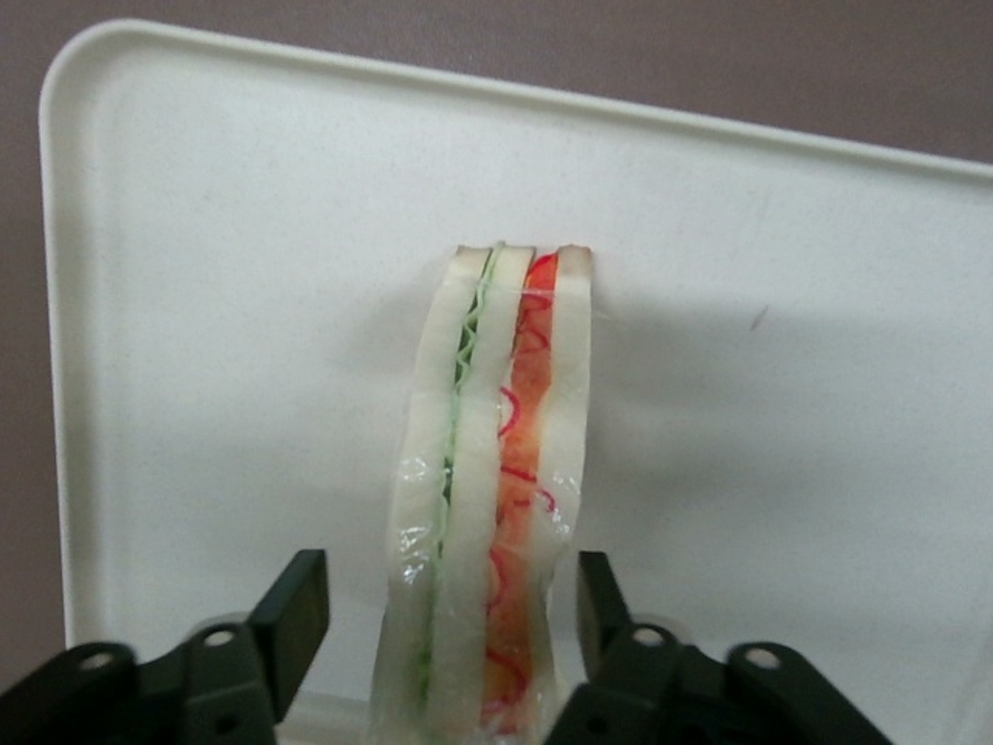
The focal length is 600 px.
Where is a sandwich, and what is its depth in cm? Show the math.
Location: (497, 497)
Opposite edges: (392, 486), (579, 506)
Apparent size = √((579 − 392)² + (506 − 486)²) = 188 px
Actual size ≈ 4.7 cm
Depth = focal length × actual size ÷ apparent size = 600 × 4.7 ÷ 188 = 15.0 cm
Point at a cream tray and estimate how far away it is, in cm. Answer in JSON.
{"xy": [233, 233], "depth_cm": 20.4}
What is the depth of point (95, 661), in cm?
10.3
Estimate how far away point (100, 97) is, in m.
0.19
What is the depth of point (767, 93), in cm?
18.7
